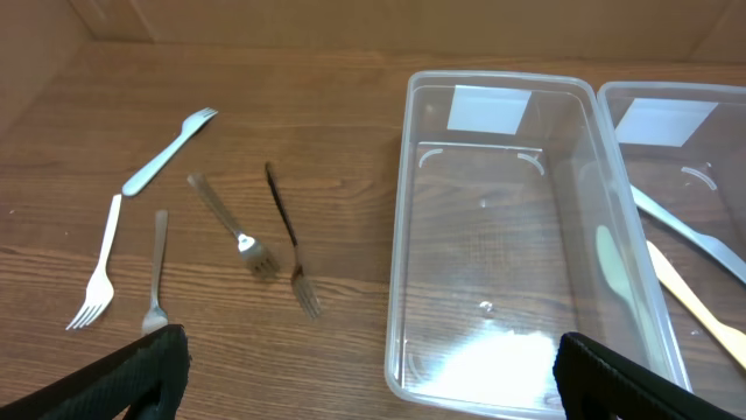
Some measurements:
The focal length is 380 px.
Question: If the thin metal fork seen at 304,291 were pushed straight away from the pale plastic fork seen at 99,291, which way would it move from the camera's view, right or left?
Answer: Right

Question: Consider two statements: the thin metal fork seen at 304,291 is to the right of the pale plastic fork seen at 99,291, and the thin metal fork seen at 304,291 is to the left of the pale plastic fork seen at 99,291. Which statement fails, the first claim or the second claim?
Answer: The second claim

